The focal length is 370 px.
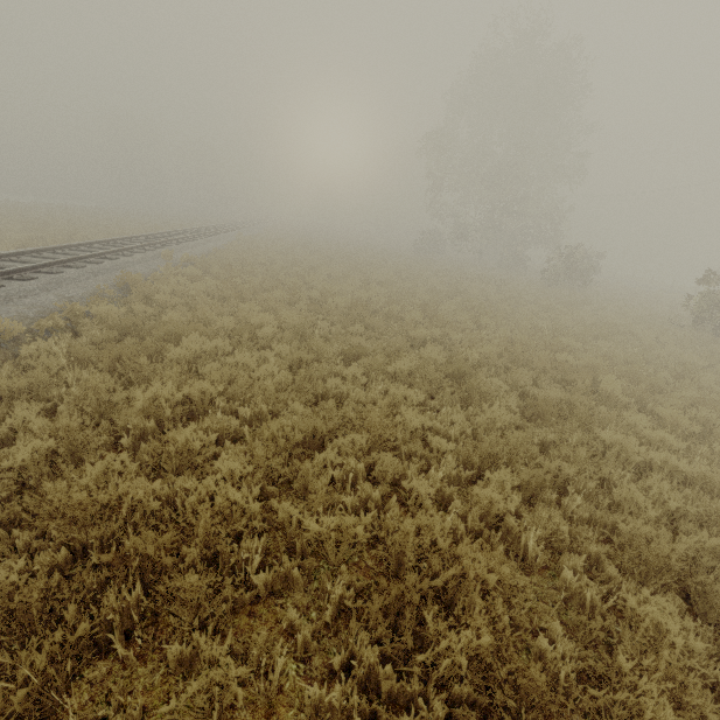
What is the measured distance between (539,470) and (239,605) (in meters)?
3.67

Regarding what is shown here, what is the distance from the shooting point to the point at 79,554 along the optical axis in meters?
3.40

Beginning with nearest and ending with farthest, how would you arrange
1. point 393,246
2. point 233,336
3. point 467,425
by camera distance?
point 467,425 < point 233,336 < point 393,246

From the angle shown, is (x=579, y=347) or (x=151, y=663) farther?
(x=579, y=347)

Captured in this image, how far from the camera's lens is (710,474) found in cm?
518

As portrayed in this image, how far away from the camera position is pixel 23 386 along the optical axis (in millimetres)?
5238

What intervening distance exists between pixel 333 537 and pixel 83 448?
3.35 metres

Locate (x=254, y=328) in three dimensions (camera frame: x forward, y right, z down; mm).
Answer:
(9441, -2640, -794)

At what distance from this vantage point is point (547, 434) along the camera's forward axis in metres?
6.07

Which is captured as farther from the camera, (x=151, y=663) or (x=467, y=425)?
(x=467, y=425)

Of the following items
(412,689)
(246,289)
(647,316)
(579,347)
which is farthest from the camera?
(647,316)

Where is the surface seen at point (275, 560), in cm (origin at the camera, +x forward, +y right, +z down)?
(369, -83, 198)

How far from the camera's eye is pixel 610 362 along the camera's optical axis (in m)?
10.5

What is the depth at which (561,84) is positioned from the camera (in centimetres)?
3053

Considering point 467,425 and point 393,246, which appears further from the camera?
point 393,246

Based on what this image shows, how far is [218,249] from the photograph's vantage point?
2171cm

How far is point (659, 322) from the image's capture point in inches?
667

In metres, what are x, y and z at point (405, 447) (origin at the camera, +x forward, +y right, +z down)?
(5.39, 0.66, 1.27)

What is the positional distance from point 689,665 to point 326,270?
17.7 m

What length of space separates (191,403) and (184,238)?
18.6 metres

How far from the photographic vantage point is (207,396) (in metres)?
5.71
